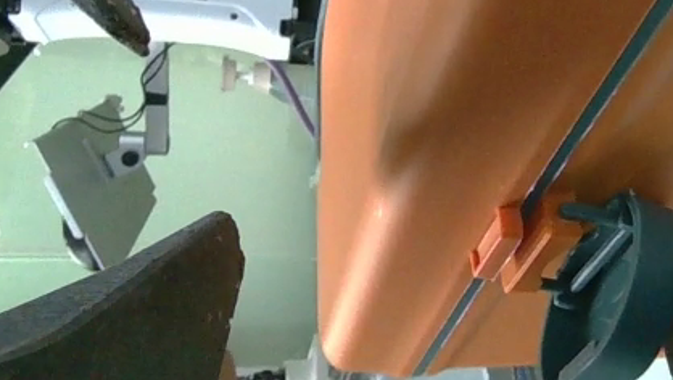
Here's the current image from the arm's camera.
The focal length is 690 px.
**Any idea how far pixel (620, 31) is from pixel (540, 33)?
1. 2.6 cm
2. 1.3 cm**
2

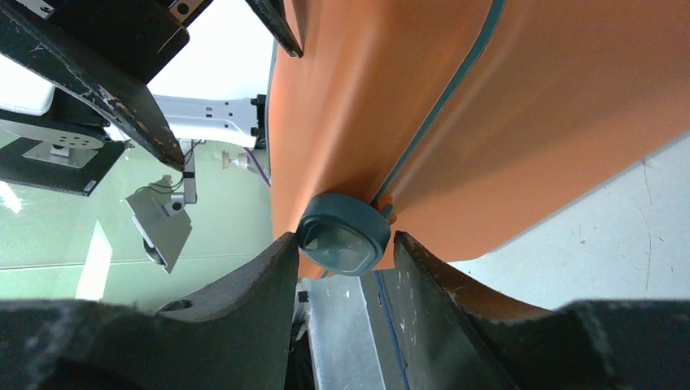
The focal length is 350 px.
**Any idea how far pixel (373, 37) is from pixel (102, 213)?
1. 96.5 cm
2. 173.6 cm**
2

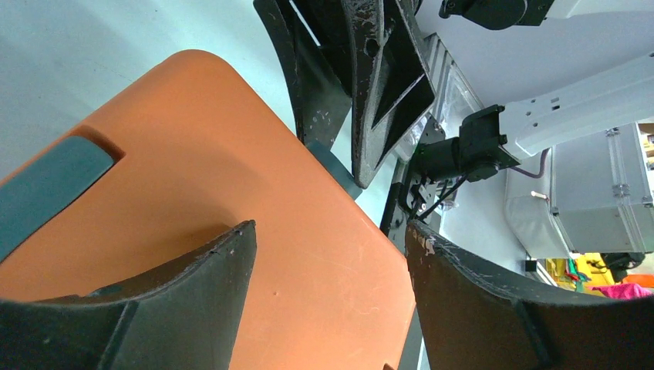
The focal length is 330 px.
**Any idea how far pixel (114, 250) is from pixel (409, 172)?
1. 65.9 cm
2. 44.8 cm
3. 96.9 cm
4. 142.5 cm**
2

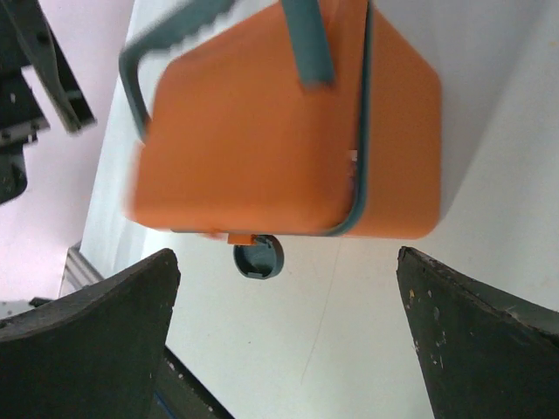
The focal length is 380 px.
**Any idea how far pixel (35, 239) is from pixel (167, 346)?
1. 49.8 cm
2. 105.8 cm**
1

